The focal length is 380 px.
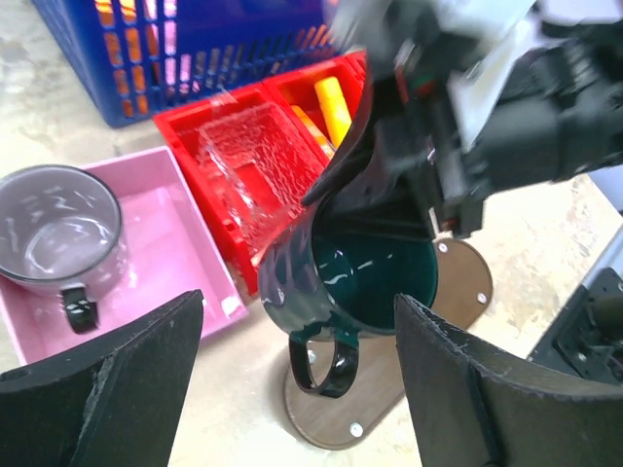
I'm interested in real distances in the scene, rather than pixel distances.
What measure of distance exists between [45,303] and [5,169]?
0.448 feet

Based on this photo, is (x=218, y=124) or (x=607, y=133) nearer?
(x=607, y=133)

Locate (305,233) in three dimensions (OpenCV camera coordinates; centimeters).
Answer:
(-0.7, -0.2, 20.0)

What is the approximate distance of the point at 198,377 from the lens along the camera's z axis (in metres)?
0.34

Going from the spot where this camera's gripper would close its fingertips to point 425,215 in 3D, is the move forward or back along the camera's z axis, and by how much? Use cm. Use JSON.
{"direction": "forward", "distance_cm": 3.4}

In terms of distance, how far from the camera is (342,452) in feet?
1.19

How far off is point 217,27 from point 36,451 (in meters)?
0.36

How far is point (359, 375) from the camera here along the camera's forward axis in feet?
1.22

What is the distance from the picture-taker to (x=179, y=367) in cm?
11.9

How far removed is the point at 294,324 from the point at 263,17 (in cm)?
30.0

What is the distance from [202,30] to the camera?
1.096 ft

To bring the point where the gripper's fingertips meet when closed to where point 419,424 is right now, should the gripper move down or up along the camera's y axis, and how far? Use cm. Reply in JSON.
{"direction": "down", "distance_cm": 3.1}

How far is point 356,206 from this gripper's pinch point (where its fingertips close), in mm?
63

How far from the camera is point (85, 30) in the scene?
0.27 metres

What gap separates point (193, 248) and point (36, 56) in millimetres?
268

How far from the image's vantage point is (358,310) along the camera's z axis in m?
0.24

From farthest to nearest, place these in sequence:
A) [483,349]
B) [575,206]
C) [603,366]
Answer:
1. [575,206]
2. [603,366]
3. [483,349]

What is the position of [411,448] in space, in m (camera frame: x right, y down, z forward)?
(0.096, 0.218, 0.387)

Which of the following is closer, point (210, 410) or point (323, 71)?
point (210, 410)

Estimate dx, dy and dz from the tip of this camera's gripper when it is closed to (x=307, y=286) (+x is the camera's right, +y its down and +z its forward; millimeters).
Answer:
(3, 1, 49)

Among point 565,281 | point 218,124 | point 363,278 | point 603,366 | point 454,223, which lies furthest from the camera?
point 565,281

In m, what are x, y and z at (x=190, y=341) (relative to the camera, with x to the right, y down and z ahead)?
(-0.044, 0.036, 0.130)

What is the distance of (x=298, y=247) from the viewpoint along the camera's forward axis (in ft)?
0.67

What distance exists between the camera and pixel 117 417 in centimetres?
8.2

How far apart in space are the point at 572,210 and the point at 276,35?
550 millimetres

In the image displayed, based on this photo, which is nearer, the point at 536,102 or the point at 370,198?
the point at 536,102

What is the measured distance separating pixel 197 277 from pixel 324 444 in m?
0.19
